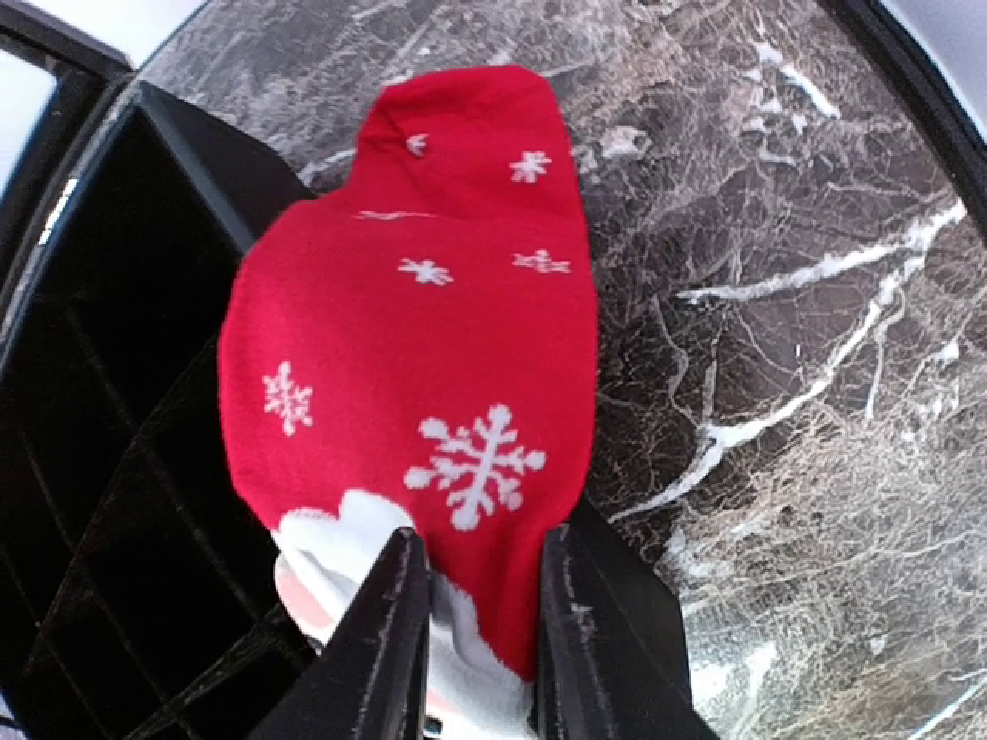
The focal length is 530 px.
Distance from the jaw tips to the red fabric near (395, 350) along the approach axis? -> Counting only the direction the gripper points, the red fabric near (395, 350) is ahead of the jaw tips by 32mm.
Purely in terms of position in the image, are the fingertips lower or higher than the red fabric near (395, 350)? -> The fingertips are lower in the image.
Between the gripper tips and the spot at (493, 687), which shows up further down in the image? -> In the image, the spot at (493, 687) appears further down.
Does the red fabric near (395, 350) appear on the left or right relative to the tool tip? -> Relative to my fingers, the red fabric near (395, 350) is on my left.
